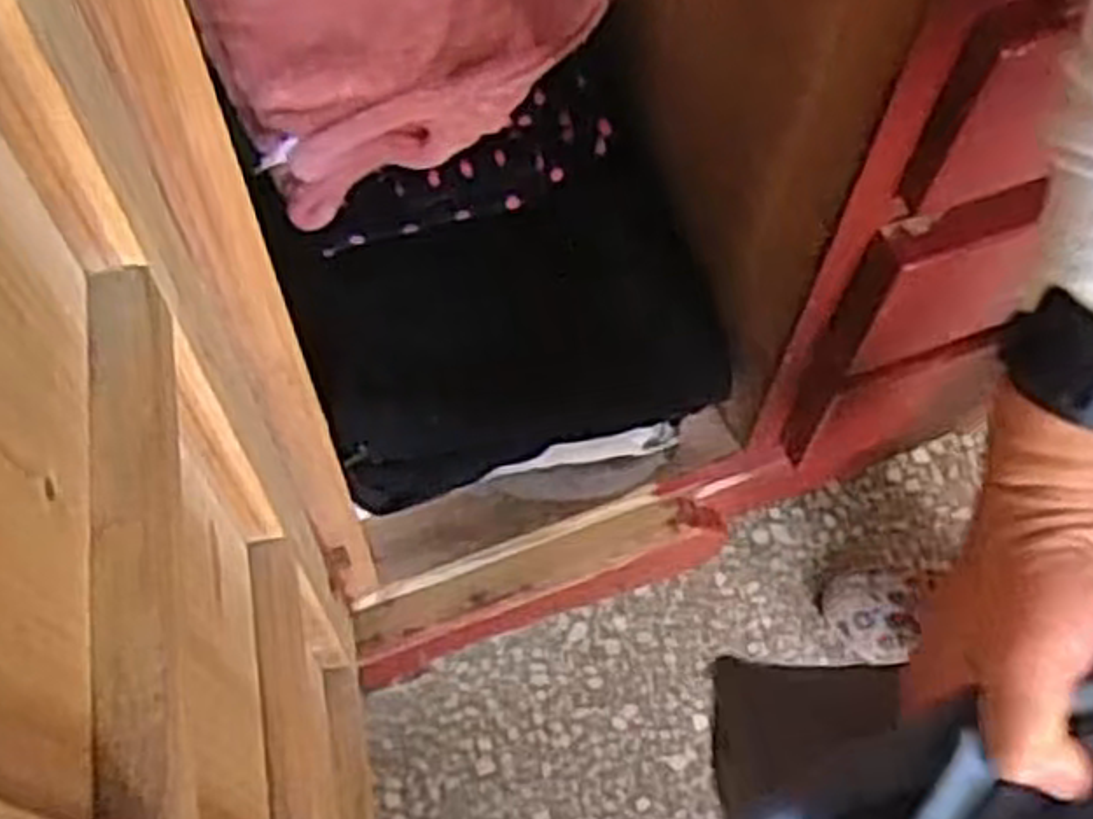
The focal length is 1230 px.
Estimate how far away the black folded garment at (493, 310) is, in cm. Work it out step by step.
Edges: (309, 367), (689, 242)
True size ≈ 28.0 cm
Size in the image = √((689 − 309)² + (367 − 242)²) = 400 px
Distance from the camera = focal length × true size ÷ size in the image = 1230 × 28.0 ÷ 400 = 86.1 cm
